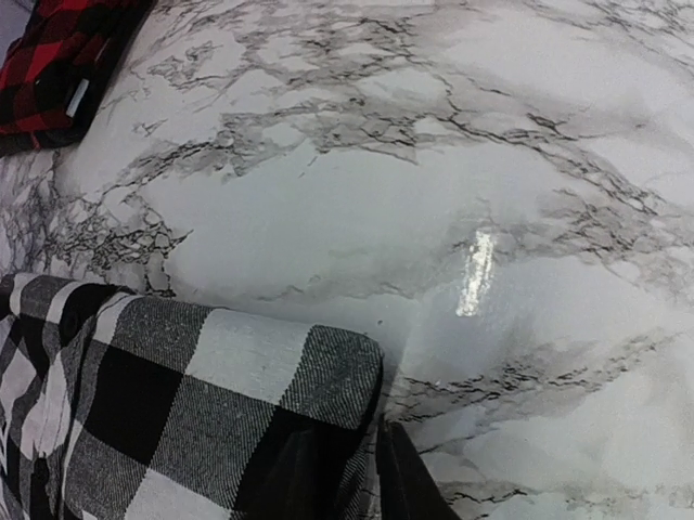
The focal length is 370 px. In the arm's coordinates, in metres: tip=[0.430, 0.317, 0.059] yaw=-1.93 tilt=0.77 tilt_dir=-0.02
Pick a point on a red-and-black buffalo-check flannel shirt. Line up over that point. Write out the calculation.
Red-and-black buffalo-check flannel shirt: at (63, 49)
Going straight down, the gripper lands at: (351, 439)
Offset right in the picture ≈ -0.227 m
Offset up in the picture ≈ 0.247 m
Picture right, in the arm's axes = (cos(yaw), sin(yaw)) = (cos(-1.93), sin(-1.93)) = (-0.352, -0.936)
Picture up, in the arm's axes = (-sin(yaw), cos(yaw)) = (0.936, -0.352)
Move = offset right * picture right + offset up * picture up = -0.227 * (-0.352, -0.936) + 0.247 * (0.936, -0.352) = (0.311, 0.126) m
Goal = tip + move = (0.430, 0.317) + (0.311, 0.126) = (0.741, 0.443) m
Distance to move = sqrt(0.311^2 + 0.126^2) = 0.336 m
Lined up already (within 0.02 m)? 0.336 >= 0.02, so no
